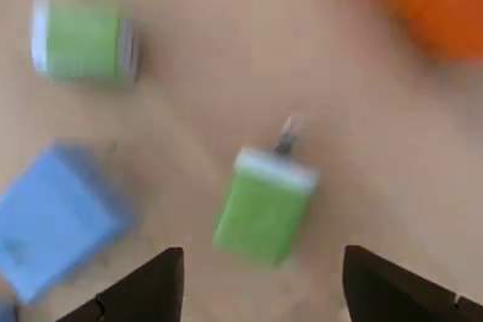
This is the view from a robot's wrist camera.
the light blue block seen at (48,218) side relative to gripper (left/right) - Left
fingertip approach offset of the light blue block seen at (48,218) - 4.9 cm
